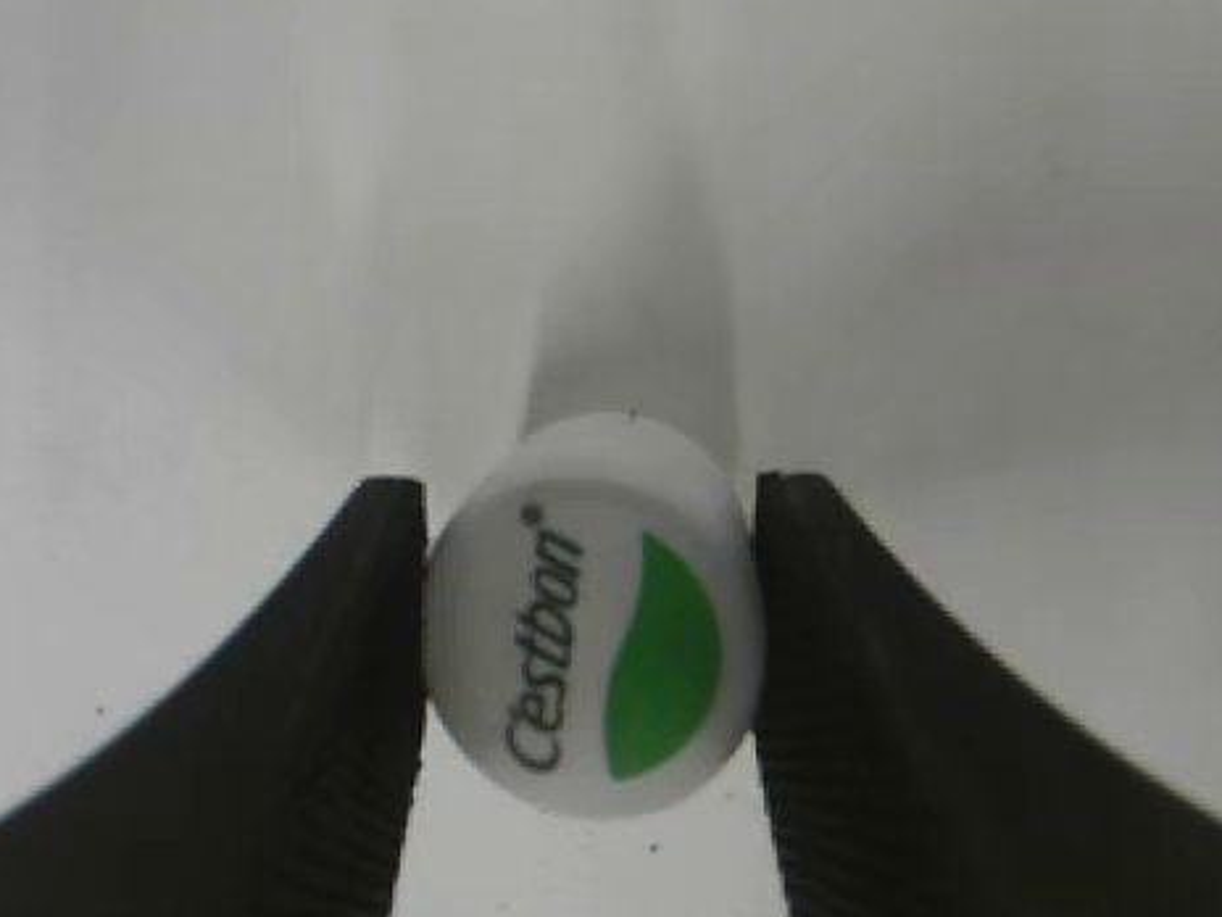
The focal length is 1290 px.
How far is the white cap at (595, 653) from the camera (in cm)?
11.0
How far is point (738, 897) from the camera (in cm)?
15.1
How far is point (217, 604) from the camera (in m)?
0.149
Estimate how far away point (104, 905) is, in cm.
6.1
